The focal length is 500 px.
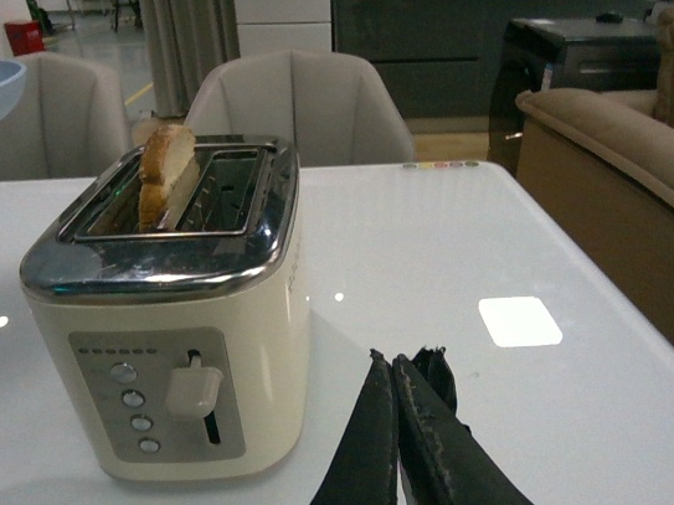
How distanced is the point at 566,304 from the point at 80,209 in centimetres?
48.3

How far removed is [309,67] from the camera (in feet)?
3.41

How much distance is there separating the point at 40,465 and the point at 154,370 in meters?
0.19

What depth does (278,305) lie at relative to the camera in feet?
0.95

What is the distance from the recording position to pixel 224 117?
3.327 ft

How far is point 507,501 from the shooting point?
0.06m

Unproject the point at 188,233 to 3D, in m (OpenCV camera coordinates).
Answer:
(-0.087, -0.011, 0.287)

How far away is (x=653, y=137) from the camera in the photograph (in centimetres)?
120.5

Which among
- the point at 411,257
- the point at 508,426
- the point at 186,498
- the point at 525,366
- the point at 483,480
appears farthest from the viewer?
the point at 411,257

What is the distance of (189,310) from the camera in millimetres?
255

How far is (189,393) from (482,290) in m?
0.40

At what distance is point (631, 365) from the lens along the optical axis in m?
0.46

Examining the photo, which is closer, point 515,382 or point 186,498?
point 186,498

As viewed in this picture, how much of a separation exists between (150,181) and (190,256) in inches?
3.54

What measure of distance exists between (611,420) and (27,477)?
0.47 meters

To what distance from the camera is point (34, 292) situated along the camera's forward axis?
10.06 inches

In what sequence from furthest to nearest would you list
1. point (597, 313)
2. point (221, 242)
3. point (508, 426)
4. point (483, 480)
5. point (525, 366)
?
point (597, 313) → point (525, 366) → point (508, 426) → point (221, 242) → point (483, 480)

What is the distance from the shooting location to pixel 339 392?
43.8 cm

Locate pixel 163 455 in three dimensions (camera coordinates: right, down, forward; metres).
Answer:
(-0.111, 0.130, 0.313)

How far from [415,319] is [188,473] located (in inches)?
10.99

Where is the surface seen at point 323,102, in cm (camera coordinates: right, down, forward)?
(-2.9, -31.8, 104.6)

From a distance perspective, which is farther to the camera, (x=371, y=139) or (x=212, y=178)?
(x=371, y=139)
